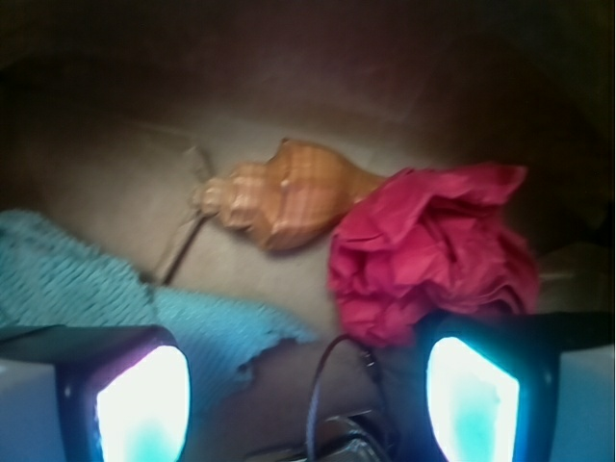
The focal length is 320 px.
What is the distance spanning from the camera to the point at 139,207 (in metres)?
0.11

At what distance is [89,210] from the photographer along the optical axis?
10.6 cm

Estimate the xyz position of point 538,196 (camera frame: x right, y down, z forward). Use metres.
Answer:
(0.090, -0.014, 0.111)

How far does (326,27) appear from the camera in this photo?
90mm

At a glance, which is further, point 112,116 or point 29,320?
point 112,116

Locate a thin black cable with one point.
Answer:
[316,393]

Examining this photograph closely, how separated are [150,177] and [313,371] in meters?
0.09

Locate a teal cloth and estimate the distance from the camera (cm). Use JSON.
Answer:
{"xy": [87, 278], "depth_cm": 8.5}

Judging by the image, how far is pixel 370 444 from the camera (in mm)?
103

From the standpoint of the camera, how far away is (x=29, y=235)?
8.0 cm

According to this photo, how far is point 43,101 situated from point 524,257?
165mm

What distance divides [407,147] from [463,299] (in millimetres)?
61

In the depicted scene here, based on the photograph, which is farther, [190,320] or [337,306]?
[337,306]

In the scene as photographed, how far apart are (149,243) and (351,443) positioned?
0.312 feet

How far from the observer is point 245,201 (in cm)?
8.8

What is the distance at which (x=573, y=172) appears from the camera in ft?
0.34

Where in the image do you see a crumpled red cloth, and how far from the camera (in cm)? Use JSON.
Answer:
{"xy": [429, 256], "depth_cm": 6.9}

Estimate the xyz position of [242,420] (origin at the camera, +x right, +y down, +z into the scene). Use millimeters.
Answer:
(-17, 62, 104)

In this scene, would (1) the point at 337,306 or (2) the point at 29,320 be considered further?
(1) the point at 337,306

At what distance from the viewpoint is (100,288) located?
0.280 feet
